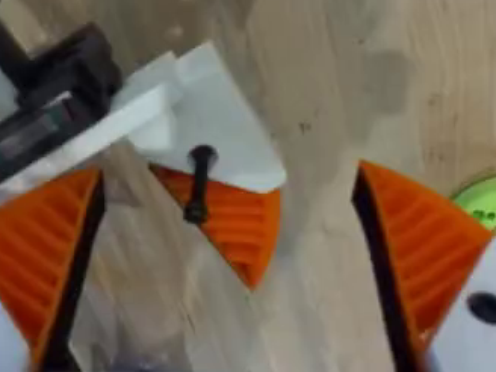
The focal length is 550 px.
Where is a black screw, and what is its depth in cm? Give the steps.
Position in the image: (201, 155)
Endpoints: (196, 224), (204, 146)
Apparent size = √((204 - 196)² + (224 - 146)²) = 78 px
Physical size ≈ 2.8 cm
Depth = focal length × physical size / apparent size = 550 × 2.8 / 78 = 19.7 cm
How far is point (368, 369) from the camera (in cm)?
47.9
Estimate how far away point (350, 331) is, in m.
0.460
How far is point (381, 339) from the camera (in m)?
0.461
